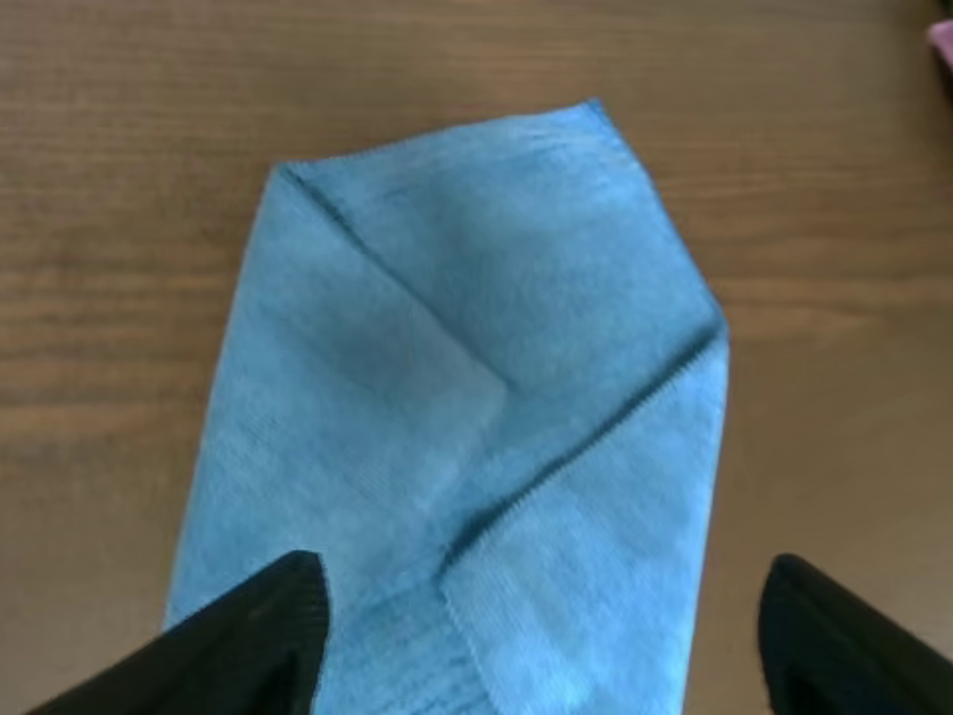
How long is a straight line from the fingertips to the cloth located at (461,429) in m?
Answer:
0.157
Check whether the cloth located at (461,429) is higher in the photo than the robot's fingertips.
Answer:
yes
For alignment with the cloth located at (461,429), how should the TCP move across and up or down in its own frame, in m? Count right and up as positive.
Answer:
-0.029, -0.062
